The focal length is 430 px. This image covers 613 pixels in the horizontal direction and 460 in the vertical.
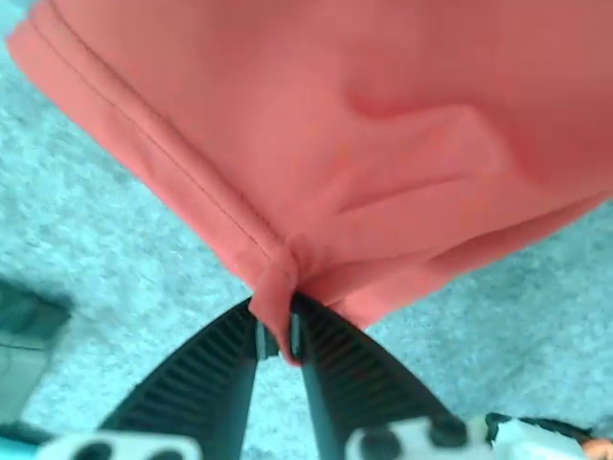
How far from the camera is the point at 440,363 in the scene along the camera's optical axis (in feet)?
0.675

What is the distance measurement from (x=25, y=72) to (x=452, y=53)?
0.421 ft

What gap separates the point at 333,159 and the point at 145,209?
69mm

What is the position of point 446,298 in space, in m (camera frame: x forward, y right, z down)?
(0.187, 0.061, 0.029)

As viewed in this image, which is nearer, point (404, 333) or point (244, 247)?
point (244, 247)

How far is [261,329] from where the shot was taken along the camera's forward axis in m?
0.117

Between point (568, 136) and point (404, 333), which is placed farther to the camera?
point (404, 333)

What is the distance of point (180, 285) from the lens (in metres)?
0.171

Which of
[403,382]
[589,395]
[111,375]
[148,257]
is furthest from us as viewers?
[589,395]

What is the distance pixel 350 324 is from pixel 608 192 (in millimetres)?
111

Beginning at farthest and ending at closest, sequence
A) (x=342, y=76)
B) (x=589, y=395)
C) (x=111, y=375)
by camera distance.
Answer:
(x=589, y=395) → (x=111, y=375) → (x=342, y=76)

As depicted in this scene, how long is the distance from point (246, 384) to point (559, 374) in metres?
0.184

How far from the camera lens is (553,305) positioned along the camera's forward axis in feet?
0.635

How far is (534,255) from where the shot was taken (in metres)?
0.179

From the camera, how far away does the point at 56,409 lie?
19.9cm

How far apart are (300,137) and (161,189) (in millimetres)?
48

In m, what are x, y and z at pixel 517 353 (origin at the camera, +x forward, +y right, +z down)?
(0.207, 0.101, 0.058)

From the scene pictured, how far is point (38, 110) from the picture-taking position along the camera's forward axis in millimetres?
135

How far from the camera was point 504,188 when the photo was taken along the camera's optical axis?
0.486 ft

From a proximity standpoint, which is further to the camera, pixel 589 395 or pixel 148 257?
pixel 589 395

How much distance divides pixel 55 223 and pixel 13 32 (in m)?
0.062

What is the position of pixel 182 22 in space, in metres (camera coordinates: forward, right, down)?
(0.122, -0.034, -0.058)

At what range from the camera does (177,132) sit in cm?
13.6
